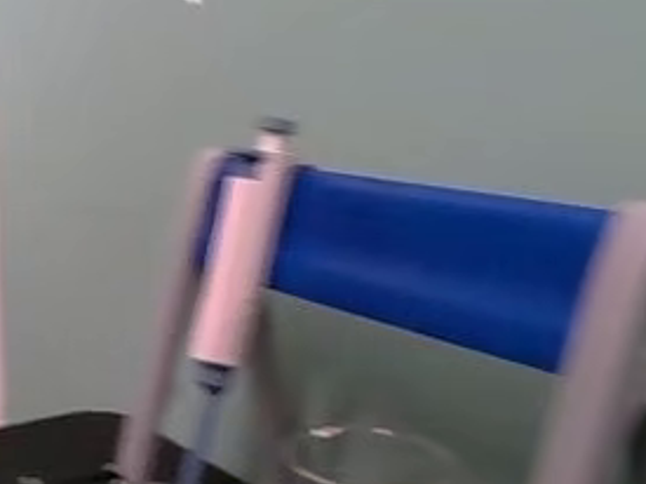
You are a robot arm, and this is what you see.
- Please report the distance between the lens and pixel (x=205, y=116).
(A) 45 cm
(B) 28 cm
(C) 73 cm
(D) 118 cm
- (C) 73 cm
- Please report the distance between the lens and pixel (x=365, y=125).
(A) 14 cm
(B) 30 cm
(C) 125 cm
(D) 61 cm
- (D) 61 cm
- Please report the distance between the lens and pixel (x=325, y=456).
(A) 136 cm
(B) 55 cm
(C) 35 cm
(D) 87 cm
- (B) 55 cm
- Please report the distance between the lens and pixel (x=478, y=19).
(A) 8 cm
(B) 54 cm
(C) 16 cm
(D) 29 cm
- (B) 54 cm
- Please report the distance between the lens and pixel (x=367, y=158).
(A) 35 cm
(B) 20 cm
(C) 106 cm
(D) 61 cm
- (D) 61 cm
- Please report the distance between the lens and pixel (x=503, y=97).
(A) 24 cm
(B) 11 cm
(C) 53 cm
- (C) 53 cm
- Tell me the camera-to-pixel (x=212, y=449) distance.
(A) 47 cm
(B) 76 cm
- (B) 76 cm
